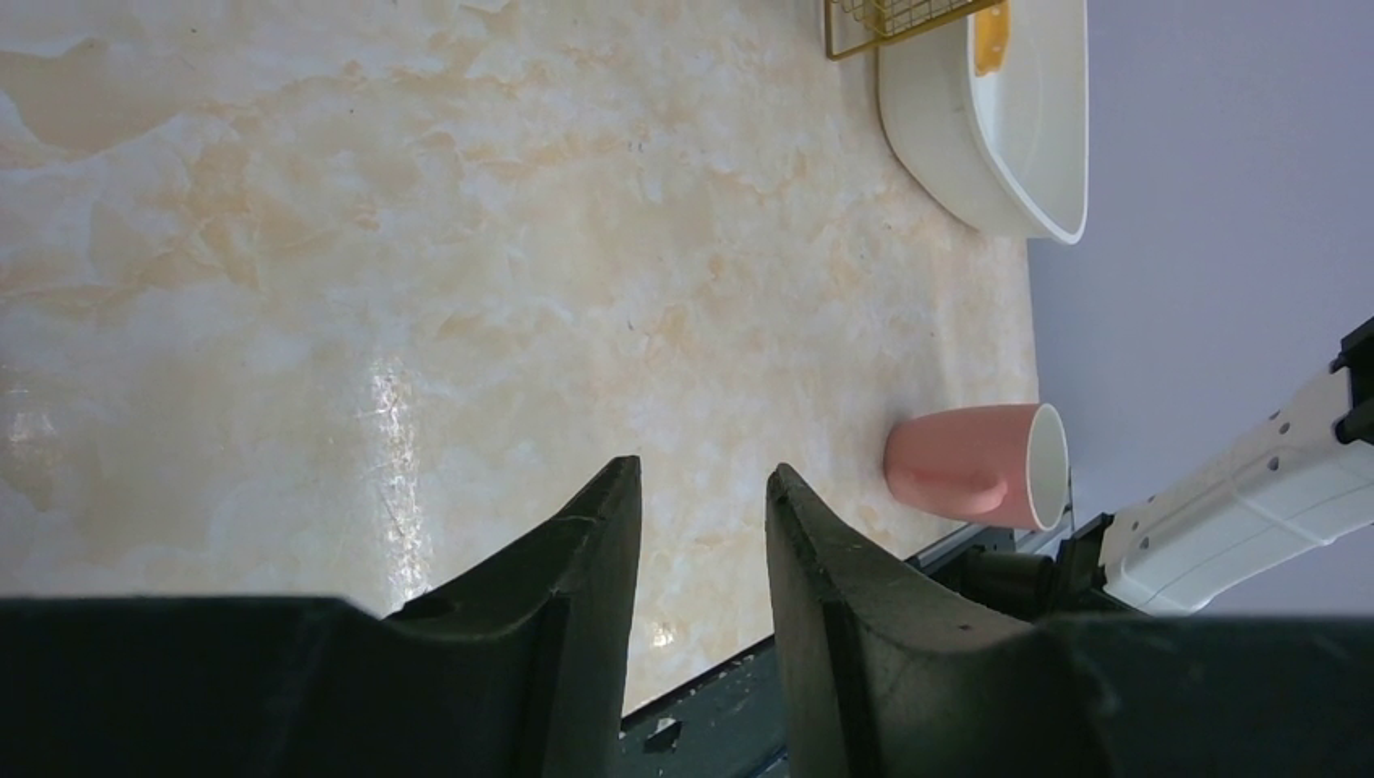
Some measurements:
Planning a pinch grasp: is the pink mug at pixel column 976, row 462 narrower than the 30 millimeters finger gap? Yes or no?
no
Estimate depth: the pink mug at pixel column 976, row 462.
about 43.7 centimeters
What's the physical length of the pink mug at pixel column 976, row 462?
about 12.3 centimeters
